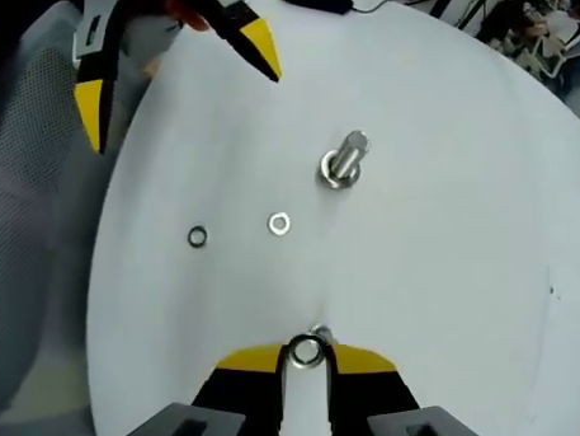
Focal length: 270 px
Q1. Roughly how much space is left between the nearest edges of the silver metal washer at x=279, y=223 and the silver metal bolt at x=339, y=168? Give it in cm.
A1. 4.3 cm.

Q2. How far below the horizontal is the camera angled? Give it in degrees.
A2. 76 degrees.

